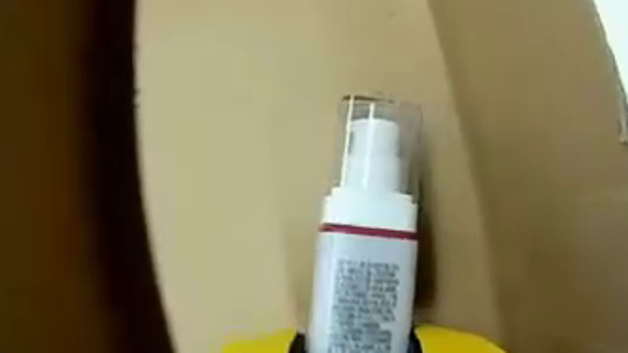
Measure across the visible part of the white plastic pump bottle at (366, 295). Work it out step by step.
True size ~ 2.8 cm
Edges: (314, 292), (414, 299)
Size in pixels = sqrt((414 - 314)**2 + (299 - 292)**2) = 100 px
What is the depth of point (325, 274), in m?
0.108
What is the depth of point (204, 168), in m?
0.140
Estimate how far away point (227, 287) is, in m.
0.135
